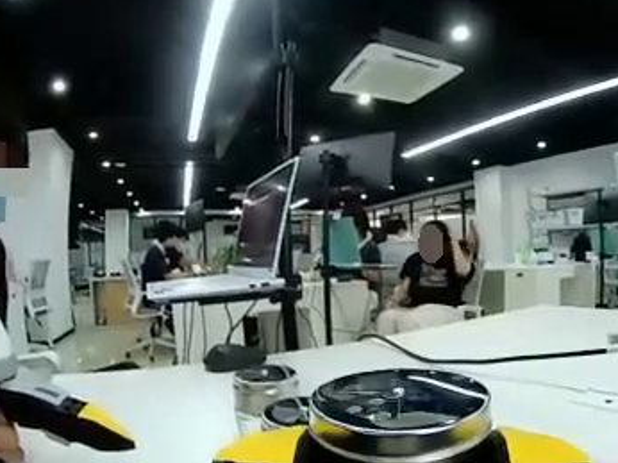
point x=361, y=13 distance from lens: 269 cm
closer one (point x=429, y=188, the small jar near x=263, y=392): the small jar near x=263, y=392
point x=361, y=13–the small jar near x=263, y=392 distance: 312 cm
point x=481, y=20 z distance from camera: 256 cm
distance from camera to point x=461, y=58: 316 cm
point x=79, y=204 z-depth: 587 cm
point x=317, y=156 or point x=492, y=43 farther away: point x=492, y=43
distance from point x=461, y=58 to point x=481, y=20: 61 cm
